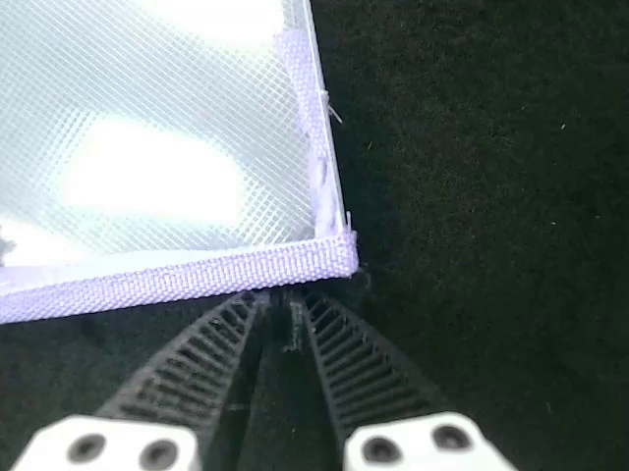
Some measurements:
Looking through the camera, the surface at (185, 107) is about 14 centimetres away.
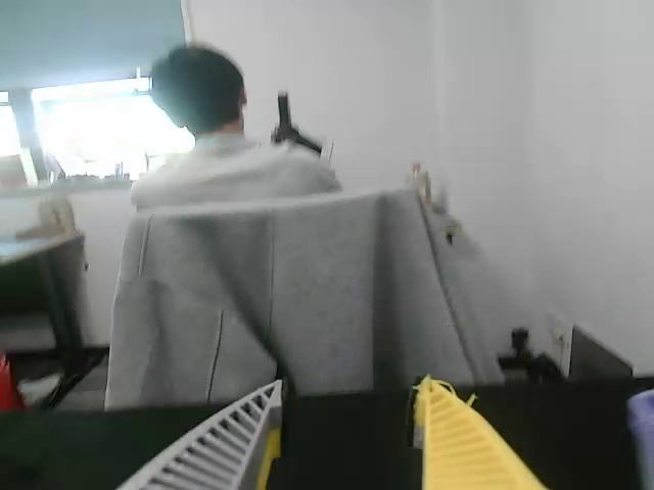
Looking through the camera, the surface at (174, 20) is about 207 centimetres away.
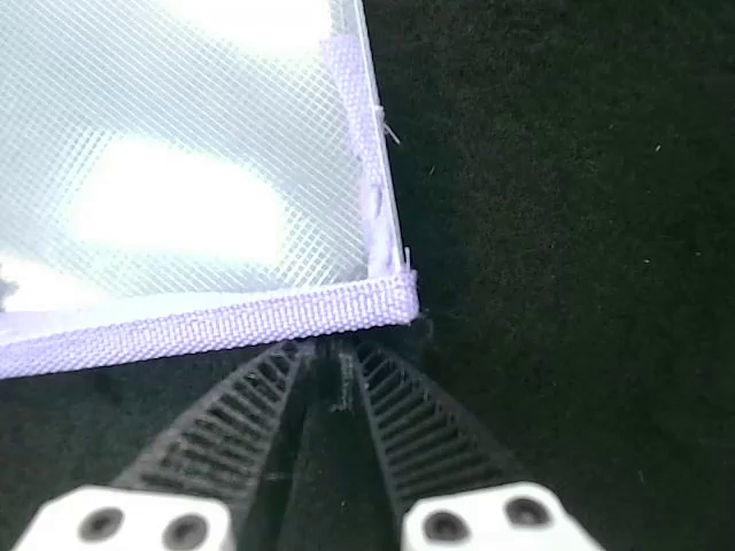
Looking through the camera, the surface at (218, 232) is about 14 centimetres away.
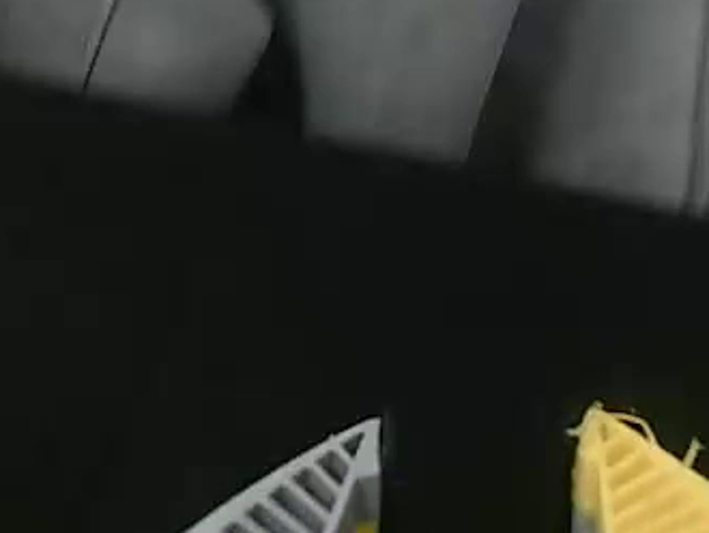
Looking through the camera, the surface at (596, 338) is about 41 centimetres away.
